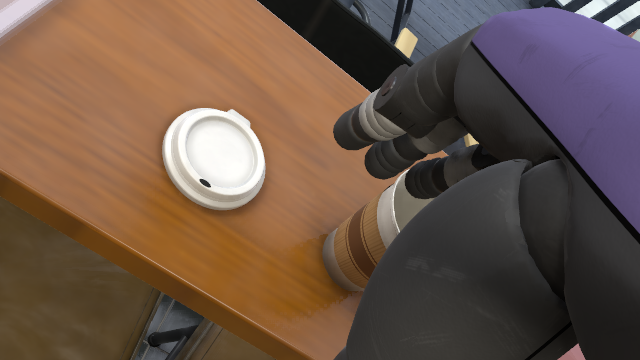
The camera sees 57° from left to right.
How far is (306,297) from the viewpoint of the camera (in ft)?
1.590

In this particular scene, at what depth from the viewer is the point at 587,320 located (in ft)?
0.226

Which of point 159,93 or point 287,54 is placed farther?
point 287,54

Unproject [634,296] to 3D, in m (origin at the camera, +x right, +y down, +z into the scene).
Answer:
(0.033, 0.012, 0.060)

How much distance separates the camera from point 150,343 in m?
1.134

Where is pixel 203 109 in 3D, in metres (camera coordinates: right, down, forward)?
(-0.098, -0.059, 0.490)

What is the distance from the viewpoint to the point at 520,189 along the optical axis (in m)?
0.084

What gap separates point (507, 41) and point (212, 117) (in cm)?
39.3

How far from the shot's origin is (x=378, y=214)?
44.0 centimetres

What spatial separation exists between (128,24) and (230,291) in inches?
9.33

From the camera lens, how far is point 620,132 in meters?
0.072

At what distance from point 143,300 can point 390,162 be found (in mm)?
581

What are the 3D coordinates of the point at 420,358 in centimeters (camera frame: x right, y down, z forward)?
(1.5, 2.7, 8.7)

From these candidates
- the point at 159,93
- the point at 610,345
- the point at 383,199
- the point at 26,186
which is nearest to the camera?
the point at 610,345

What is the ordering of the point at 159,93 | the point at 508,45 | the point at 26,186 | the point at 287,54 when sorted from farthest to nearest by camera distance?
1. the point at 287,54
2. the point at 159,93
3. the point at 26,186
4. the point at 508,45

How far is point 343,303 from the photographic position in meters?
0.504

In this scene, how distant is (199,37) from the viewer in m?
0.526

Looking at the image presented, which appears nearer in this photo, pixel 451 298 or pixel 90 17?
pixel 451 298

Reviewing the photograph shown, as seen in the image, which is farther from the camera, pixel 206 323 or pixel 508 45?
pixel 206 323

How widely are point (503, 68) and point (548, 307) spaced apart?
4.6 cm

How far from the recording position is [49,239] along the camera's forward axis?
0.673 m

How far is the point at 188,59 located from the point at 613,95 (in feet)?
1.532

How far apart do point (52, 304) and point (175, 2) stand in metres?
0.362
